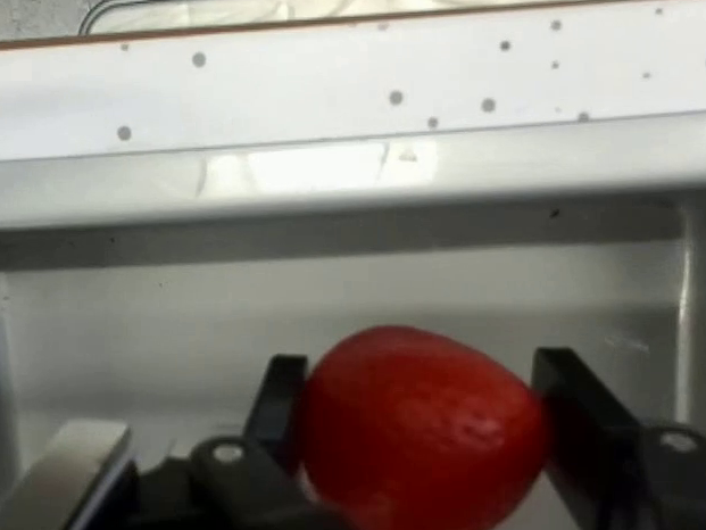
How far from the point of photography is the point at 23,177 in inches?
7.19

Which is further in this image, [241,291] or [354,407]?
[241,291]

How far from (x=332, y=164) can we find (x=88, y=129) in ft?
0.181

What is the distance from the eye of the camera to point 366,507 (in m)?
0.146

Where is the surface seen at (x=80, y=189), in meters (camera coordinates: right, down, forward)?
(-0.061, -0.017, 0.182)

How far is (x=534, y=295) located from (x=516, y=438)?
10.9 centimetres

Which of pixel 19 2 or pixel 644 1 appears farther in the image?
pixel 19 2

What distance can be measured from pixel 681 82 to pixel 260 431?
0.361 feet

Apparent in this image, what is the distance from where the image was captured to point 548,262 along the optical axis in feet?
0.816

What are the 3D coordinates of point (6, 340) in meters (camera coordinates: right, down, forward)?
(-0.112, 0.024, 0.261)

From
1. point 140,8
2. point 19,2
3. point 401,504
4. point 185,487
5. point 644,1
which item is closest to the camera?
point 185,487

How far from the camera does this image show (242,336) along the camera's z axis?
25.8 centimetres

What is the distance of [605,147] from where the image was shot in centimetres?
17.5

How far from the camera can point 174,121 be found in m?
0.181

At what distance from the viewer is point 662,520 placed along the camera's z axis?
0.095 metres

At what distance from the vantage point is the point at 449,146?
176 mm

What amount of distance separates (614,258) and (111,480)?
0.178 meters

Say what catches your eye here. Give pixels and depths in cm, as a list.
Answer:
- strawberry toy (423, 450): 14.2 cm
- grey sink (71, 197): 18.3 cm
